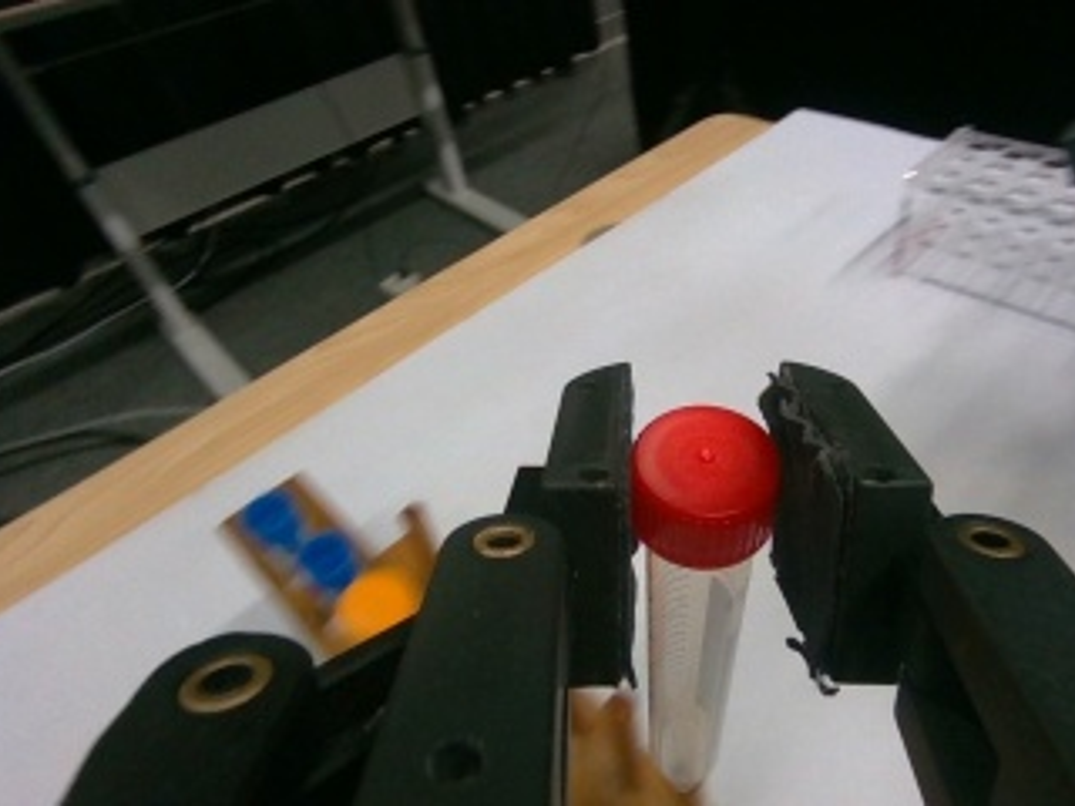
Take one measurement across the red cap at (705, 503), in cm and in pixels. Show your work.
Actual size ≈ 2.1 cm
Opposite edges: (705, 408), (705, 569)
Size in the image = 569 − 408 = 161 px
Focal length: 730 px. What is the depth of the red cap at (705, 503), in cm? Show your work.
Depth = focal length × actual size / size in the image = 730 × 2.1 / 161 = 9.5 cm
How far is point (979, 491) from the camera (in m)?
0.357
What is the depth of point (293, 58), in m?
1.653
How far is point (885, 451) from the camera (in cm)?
8.0
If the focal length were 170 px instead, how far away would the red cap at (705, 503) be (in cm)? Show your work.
Depth = focal length × actual size / size in the image = 170 × 2.1 / 161 = 2.2 cm
